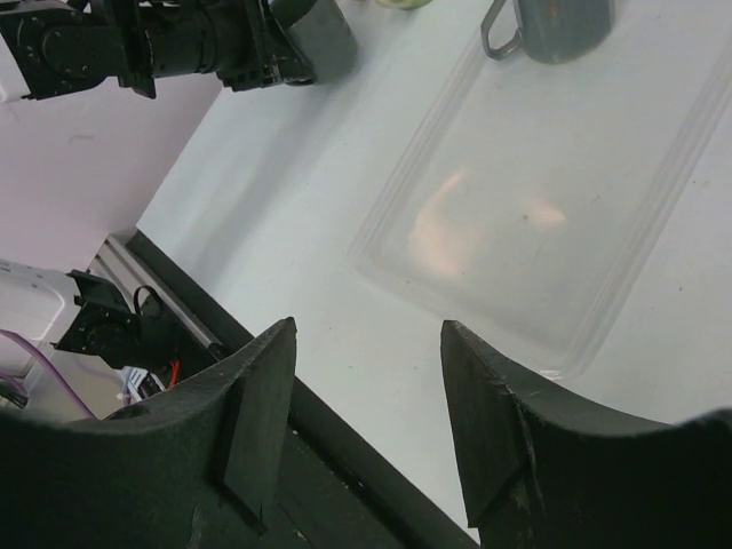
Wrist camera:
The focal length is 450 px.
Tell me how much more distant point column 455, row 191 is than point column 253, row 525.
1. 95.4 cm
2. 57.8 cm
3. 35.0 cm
3
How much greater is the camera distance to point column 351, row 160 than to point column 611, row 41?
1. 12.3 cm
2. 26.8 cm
1
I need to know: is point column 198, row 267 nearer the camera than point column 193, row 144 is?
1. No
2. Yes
2
